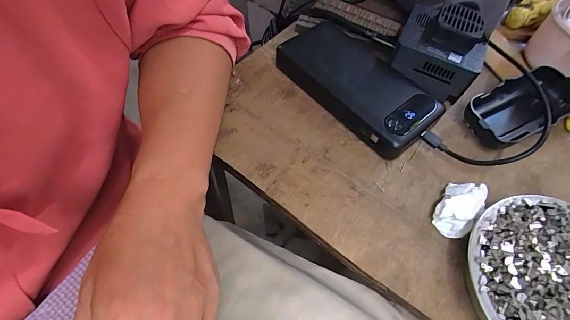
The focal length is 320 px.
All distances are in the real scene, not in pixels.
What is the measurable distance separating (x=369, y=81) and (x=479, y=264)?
16.6cm

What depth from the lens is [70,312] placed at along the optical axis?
22.5cm

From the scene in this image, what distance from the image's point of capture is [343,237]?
0.235m

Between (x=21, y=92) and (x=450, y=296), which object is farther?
(x=450, y=296)

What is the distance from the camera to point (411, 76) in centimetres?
29.8

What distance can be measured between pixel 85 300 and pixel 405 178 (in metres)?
0.240

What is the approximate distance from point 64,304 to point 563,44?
466 mm

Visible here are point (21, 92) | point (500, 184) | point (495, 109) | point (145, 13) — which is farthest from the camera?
point (495, 109)

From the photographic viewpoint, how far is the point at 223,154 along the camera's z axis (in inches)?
10.49

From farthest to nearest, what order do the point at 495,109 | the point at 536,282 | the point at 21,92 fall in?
the point at 495,109 → the point at 536,282 → the point at 21,92

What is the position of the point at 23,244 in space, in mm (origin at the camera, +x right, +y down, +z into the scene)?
(-202, 65, 245)

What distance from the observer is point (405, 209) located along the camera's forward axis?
0.250 meters

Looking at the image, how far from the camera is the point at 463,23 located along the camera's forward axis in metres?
0.279

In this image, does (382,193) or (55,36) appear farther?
(382,193)

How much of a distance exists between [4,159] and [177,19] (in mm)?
143

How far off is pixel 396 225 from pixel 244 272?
0.398 ft

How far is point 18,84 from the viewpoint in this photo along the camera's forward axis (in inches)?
6.86

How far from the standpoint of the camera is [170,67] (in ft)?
0.799

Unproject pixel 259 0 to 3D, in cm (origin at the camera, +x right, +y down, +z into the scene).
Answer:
(-4.1, -26.3, 52.4)

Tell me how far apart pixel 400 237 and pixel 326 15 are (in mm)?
235

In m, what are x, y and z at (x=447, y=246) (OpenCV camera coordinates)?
(0.120, 0.064, 0.237)

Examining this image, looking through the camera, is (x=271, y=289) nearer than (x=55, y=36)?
No

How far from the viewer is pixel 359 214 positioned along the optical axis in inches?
9.72
